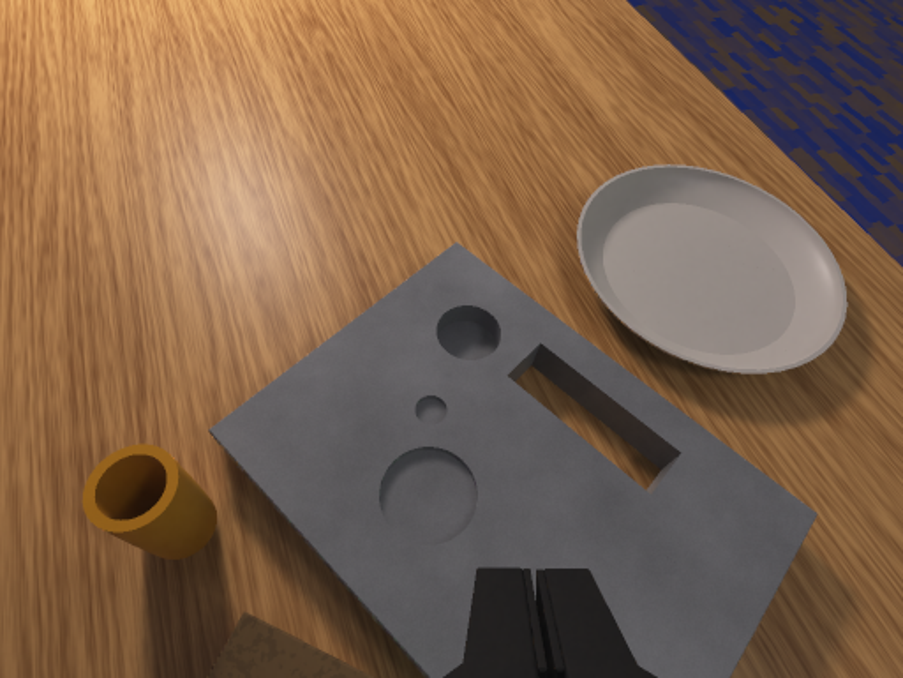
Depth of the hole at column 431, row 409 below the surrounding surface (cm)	0.3
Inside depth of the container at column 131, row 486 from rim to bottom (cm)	4.6
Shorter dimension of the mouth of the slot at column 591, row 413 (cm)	2.6
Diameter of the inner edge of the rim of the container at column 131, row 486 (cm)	2.3
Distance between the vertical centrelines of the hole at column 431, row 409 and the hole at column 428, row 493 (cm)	3.7
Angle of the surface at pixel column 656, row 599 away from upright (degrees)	90
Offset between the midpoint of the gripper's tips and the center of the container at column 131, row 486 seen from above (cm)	12.7
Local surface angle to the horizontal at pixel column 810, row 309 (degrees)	32
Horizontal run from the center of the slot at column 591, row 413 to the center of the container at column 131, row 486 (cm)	18.3
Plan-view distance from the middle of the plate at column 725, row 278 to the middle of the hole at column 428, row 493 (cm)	21.3
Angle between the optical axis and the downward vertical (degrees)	33
